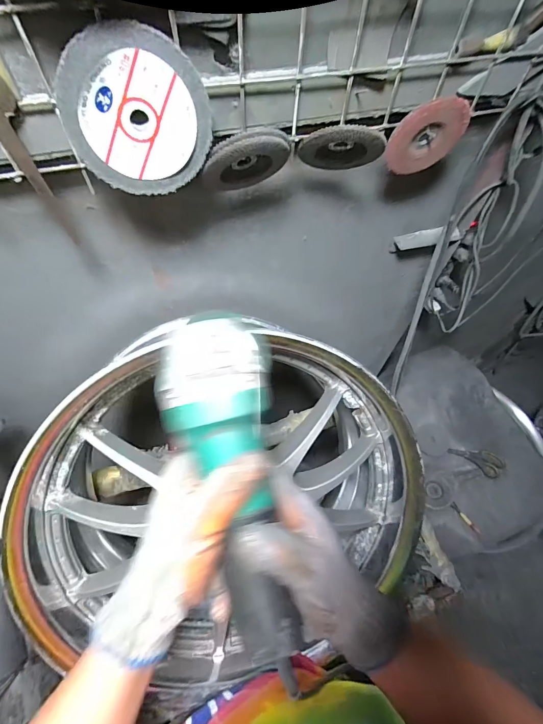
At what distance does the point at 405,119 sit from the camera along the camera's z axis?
371 mm

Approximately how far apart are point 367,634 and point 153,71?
0.454 meters

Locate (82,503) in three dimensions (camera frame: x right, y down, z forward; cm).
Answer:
(-21.7, 16.2, 40.2)

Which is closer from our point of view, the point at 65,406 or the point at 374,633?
the point at 374,633

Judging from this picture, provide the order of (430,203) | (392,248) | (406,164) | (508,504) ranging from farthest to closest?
(508,504) → (392,248) → (430,203) → (406,164)

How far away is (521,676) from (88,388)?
56.51 inches

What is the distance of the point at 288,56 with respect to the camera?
1.110 ft

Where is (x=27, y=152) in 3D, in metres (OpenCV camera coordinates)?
(-0.216, -0.185, 0.309)

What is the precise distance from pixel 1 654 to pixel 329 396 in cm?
52.8

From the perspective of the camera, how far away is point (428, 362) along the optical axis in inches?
42.24

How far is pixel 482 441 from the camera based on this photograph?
0.947 metres

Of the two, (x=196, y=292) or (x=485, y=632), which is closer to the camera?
(x=196, y=292)

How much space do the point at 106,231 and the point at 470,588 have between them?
1385 mm

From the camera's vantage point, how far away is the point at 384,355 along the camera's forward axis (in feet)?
3.042

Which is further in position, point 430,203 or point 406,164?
point 430,203

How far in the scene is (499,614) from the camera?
3.522 ft

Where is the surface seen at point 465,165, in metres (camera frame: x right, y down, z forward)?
(0.280, -0.283, 0.504)

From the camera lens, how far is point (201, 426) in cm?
26.0

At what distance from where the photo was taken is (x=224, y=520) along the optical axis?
0.733 ft

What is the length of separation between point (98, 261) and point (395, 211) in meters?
0.456

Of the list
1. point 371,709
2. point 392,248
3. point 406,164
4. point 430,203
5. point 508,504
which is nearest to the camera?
point 371,709

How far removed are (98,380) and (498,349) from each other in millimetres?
1404

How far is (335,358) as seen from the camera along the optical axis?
15.23 inches
